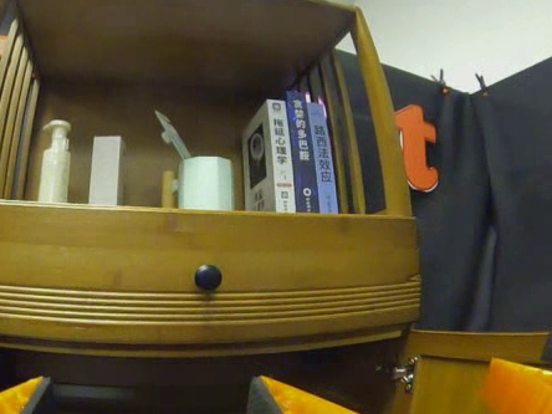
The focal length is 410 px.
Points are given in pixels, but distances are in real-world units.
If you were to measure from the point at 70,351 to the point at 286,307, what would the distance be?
20.0 cm

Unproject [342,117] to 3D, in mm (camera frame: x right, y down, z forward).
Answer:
(117, -164, 644)

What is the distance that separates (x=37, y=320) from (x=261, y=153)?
1.485 ft

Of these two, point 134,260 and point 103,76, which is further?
point 103,76

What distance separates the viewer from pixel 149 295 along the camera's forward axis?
318mm

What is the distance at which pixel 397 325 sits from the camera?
0.410 meters

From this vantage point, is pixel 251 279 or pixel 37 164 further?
pixel 37 164

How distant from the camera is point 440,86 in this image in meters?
1.164

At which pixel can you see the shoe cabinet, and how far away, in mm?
[174,276], 330 mm

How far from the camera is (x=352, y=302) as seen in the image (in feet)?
1.283

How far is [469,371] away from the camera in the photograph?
328mm

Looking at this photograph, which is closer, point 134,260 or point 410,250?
point 134,260

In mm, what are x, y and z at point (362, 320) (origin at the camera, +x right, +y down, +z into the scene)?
(95, 129, 390)

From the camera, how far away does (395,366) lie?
419 millimetres

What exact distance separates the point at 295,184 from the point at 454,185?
0.687 meters

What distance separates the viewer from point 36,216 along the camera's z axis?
11.53 inches

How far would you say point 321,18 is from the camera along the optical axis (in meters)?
0.612

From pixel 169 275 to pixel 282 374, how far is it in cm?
44.8
